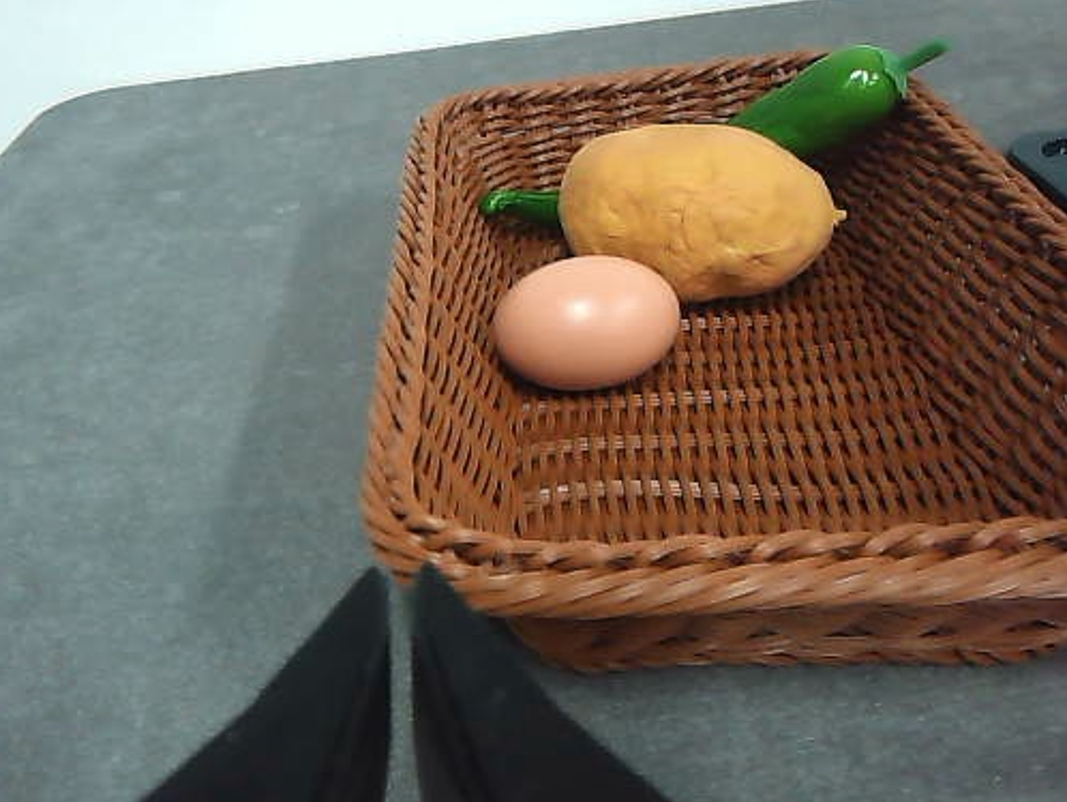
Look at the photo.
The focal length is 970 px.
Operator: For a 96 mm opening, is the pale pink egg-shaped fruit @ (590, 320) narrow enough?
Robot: yes
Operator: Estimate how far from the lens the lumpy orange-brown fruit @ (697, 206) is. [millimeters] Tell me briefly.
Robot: The depth of the lumpy orange-brown fruit @ (697, 206) is 321 mm.
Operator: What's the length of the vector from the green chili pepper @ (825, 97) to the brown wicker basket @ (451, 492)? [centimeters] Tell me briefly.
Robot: The green chili pepper @ (825, 97) and the brown wicker basket @ (451, 492) are 22.6 cm apart.
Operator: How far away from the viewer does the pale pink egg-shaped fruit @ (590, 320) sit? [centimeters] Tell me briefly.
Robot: The pale pink egg-shaped fruit @ (590, 320) sits 30.1 cm from the camera.
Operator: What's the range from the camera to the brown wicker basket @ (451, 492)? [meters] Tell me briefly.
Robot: The estimated depth of the brown wicker basket @ (451, 492) from the camera is 0.249 m.
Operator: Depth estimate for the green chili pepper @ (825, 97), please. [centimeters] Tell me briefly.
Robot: From the viewpoint of this photo, the green chili pepper @ (825, 97) is 36.3 cm away.
